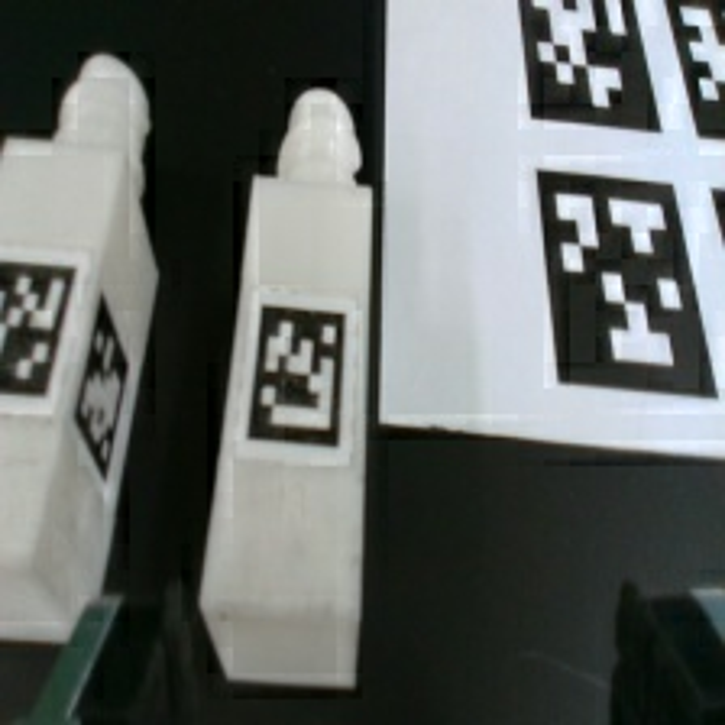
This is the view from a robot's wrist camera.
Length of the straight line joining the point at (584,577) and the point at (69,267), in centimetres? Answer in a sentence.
The estimated distance from the point at (69,267) to the point at (584,577) is 13.5 centimetres.
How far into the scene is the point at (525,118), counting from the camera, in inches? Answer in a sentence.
In camera coordinates, the point at (525,118) has a depth of 7.2 inches.
